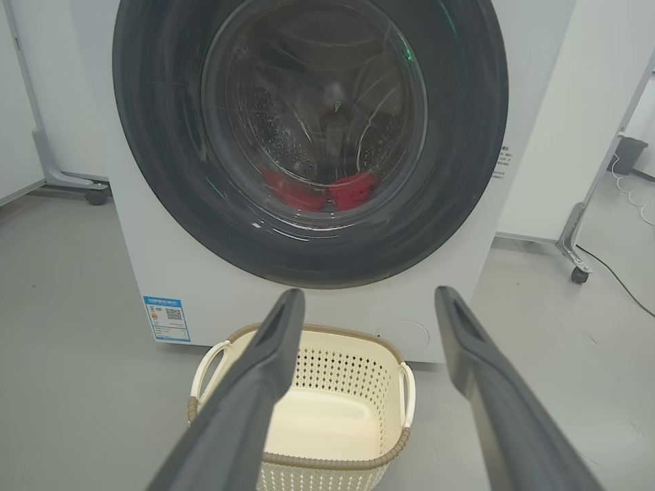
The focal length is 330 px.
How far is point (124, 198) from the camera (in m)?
0.46
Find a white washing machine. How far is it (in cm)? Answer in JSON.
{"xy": [313, 142], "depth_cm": 49.5}
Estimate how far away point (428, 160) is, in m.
0.44
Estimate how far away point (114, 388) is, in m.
0.52
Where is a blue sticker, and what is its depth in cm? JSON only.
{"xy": [162, 307], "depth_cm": 55.2}
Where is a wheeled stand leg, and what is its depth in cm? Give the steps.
Location: (565, 244)
Endpoints: (569, 216), (576, 283)
Size in the image = √((576 − 569)² + (283 − 216)²) = 67 px
Actual size ≈ 22.7 cm
Distance from the camera = focal length × actual size / size in the image = 330 × 22.7 / 67 = 111.8 cm
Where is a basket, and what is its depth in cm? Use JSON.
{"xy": [338, 435], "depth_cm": 50.8}
